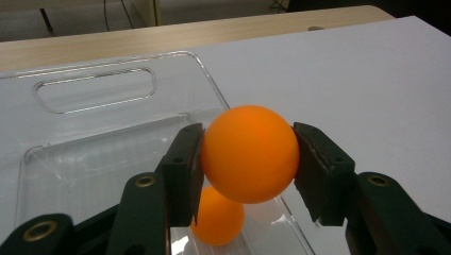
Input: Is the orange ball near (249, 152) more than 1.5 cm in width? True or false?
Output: true
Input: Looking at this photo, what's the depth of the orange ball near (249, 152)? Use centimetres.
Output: Looks like 7.0 cm.
